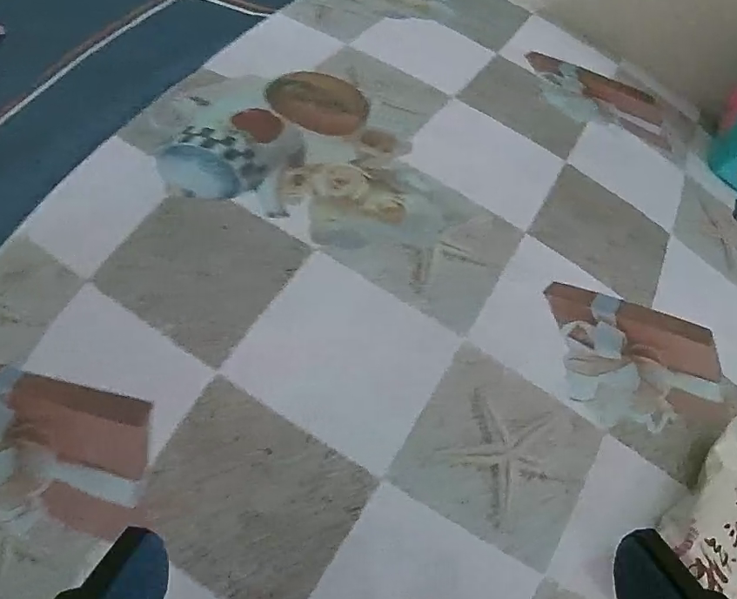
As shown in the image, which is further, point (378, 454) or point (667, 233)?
point (667, 233)

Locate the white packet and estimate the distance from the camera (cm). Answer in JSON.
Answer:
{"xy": [733, 526], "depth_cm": 15.3}

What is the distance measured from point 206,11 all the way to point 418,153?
0.535 feet

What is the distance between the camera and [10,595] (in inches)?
4.97

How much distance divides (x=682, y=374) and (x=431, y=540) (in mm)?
133

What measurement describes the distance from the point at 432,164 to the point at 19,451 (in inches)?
7.93

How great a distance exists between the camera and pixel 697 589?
0.230ft

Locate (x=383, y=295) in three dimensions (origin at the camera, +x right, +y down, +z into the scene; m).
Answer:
(0.005, -0.001, 0.198)

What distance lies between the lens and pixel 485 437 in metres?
0.18

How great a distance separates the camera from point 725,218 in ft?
0.85

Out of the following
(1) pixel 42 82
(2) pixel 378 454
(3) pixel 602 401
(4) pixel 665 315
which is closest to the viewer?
(2) pixel 378 454

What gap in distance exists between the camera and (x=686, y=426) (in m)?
0.19

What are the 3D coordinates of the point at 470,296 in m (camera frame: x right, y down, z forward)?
(0.039, -0.002, 0.203)

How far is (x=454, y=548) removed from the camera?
0.16 m

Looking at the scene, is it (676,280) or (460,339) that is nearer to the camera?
(460,339)

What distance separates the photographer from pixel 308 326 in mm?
187

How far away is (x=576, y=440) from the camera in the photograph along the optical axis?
7.12 inches

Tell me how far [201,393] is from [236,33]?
0.20 metres
